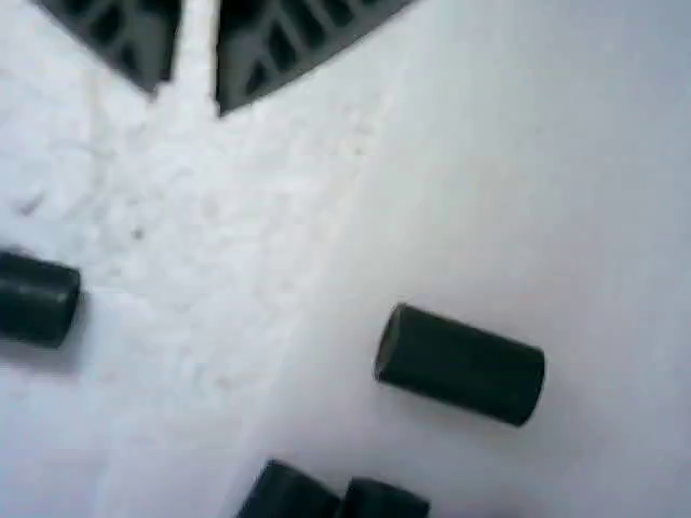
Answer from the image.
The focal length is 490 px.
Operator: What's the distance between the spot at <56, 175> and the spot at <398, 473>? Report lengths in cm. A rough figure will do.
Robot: 24 centimetres
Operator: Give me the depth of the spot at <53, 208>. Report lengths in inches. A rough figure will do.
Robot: 10 inches
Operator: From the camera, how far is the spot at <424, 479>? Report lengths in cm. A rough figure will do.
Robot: 27 centimetres
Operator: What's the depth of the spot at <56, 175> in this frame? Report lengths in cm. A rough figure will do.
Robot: 25 centimetres
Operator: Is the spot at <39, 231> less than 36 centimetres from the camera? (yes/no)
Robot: yes
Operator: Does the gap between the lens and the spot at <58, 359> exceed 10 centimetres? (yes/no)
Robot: yes
